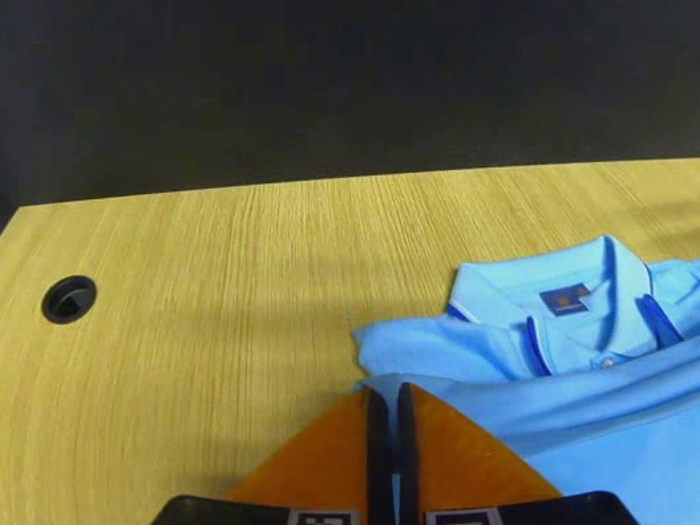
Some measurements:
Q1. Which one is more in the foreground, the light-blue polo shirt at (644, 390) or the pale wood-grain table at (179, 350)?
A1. Looks like the light-blue polo shirt.

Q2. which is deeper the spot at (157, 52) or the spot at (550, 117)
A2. Probably the spot at (550, 117).

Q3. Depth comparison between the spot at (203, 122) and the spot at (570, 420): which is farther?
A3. Farther: the spot at (203, 122)

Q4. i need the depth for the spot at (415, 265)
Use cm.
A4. 32.0 cm, roughly.

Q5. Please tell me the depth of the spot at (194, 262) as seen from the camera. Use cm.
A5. Approximately 32.5 cm.

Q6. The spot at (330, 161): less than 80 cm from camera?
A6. Yep.

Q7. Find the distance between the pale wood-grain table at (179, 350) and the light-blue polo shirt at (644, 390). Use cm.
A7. 29.2 cm or so.

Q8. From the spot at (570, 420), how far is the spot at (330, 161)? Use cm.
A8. Around 29.9 cm, point to point.

